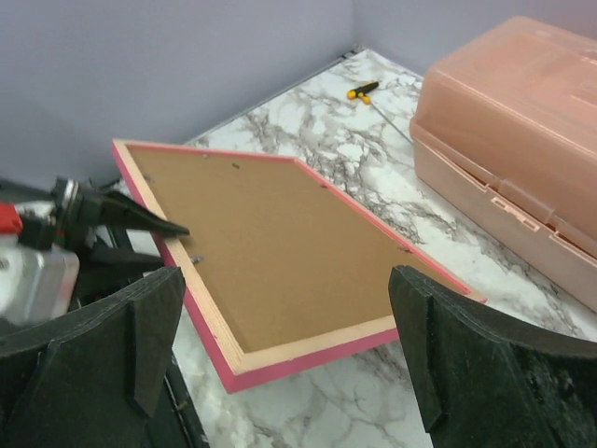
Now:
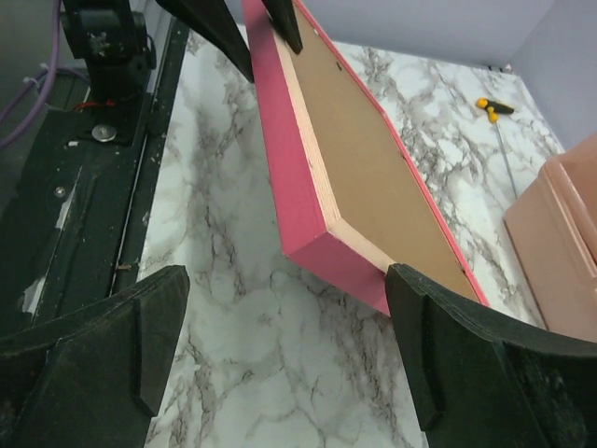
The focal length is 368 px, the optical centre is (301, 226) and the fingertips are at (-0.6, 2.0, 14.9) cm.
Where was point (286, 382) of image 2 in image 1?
[335, 407]
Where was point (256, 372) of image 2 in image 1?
[311, 415]
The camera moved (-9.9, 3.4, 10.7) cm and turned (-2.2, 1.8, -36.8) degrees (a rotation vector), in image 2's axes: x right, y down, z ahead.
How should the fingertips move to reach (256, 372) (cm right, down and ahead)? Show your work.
In image 1: (311, 415)
Lens distortion: small
Without the rotation = (311, 415) rotated by (2.2, -1.8, 36.8) degrees = (191, 365)
Shift in x = 191 - 256 = -65 px
Pixels from centre = 191 - 301 = -110 px
Depth = (focal length · move right - pixels from centre · move ahead) / shift = (368 · (-9.9) - (-110) · 10.7) / (-65) = (-3643.2 - (-1177)) / (-65) = -2466.2 / (-65) = 37.9 cm
Right of the camera ≈ -4.7 cm
Down from the camera ≈ 15.2 cm
Offset = (right, down, depth) - fingertips = (-4.7, 15.2, 37.9) - (-0.6, 2.0, 14.9) = (-4.1, 13.2, 23.0) cm
Would the fingertips close on that exact spot? no
